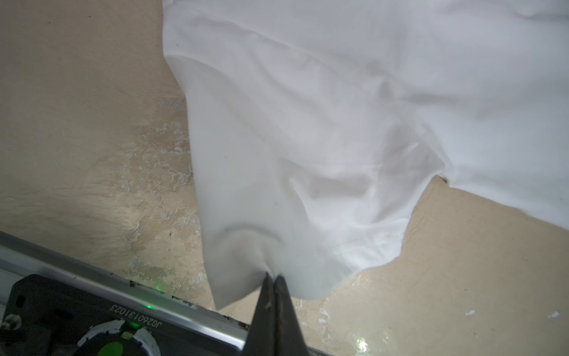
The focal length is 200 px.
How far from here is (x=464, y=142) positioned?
0.17 meters

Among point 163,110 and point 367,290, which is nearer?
point 163,110

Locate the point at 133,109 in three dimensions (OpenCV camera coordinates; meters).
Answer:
(-0.112, -0.046, 0.157)

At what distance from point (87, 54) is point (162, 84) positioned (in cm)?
6.0

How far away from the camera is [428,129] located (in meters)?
0.16

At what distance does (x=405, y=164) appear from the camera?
0.536ft

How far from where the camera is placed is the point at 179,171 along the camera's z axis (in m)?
0.16

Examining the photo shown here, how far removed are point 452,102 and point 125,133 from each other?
26.5 centimetres

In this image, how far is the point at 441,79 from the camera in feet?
0.52

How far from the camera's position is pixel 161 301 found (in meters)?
0.17

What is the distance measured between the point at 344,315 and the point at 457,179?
0.15 m

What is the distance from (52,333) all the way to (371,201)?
284mm

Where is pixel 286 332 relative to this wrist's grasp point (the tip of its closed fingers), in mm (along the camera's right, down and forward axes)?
(4, -4, -31)

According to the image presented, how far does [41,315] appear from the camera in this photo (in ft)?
0.54

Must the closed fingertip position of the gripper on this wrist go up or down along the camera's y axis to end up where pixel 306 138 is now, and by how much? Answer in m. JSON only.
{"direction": "up", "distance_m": 0.076}

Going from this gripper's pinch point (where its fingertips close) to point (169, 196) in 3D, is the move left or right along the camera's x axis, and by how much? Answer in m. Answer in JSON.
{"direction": "left", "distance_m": 0.086}

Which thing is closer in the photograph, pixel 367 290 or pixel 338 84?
pixel 338 84

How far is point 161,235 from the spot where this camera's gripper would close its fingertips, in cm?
12.0

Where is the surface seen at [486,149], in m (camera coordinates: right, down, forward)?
(0.176, -0.018, 0.166)

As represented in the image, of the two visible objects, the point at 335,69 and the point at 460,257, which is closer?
the point at 335,69

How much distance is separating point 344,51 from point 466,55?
0.10 m

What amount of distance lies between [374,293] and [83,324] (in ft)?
0.82

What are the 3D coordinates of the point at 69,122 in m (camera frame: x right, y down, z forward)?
(-0.162, -0.037, 0.157)

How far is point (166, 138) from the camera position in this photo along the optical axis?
160 mm

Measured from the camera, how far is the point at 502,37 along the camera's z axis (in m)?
0.16
